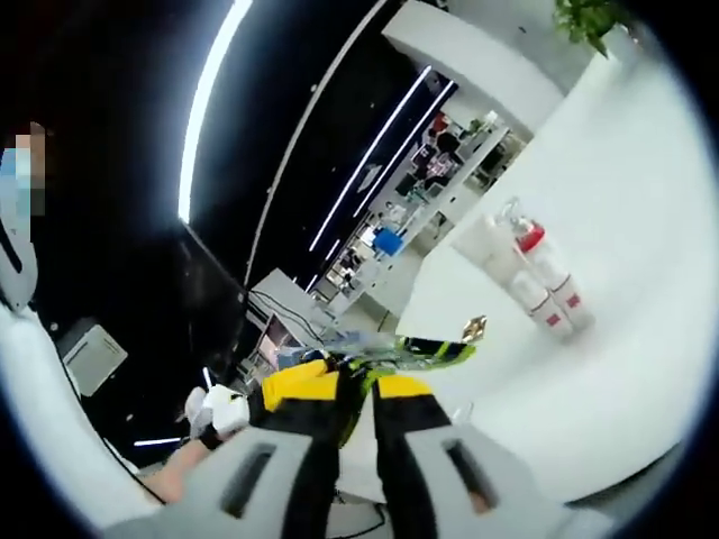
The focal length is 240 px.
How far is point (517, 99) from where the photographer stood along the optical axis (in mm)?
1527

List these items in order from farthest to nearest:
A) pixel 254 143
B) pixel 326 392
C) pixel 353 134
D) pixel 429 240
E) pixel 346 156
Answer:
pixel 346 156 → pixel 353 134 → pixel 429 240 → pixel 254 143 → pixel 326 392

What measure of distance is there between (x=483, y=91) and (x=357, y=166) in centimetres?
318.0

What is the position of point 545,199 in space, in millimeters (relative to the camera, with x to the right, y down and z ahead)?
(457, -168, 421)

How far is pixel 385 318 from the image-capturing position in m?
3.996

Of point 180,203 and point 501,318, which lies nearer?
point 501,318

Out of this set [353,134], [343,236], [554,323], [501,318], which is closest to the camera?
[554,323]

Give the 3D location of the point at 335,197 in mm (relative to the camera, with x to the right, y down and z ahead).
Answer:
(-477, -1528, 4893)

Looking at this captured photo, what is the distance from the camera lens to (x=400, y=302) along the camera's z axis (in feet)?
10.087

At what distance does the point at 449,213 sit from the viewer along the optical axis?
2.265m

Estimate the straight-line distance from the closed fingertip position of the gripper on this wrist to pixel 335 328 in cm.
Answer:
397.0

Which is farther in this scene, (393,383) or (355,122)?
(355,122)

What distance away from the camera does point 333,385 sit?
9.1 centimetres

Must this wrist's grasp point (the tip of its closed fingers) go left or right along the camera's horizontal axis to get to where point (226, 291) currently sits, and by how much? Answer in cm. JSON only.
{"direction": "left", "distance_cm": 36.9}

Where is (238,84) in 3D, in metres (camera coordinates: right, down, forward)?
(-1.018, -1.575, 1.365)

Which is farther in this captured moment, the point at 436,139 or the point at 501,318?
the point at 436,139

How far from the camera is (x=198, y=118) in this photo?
114.9 cm

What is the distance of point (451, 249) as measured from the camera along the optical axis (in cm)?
93.2

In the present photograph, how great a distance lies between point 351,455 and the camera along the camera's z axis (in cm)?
40.8

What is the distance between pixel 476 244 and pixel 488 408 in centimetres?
21.4

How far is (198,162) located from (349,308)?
3.174 m

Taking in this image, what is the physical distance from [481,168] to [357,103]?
6.839 feet

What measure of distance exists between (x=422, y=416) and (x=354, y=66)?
344.9cm

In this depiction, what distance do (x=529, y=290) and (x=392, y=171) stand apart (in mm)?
5568

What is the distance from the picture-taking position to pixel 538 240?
194 mm

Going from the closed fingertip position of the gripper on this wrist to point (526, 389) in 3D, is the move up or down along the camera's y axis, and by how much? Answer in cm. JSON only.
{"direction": "down", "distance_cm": 9.0}

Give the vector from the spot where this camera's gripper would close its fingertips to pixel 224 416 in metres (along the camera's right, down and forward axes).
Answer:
(-0.133, 0.080, 0.031)
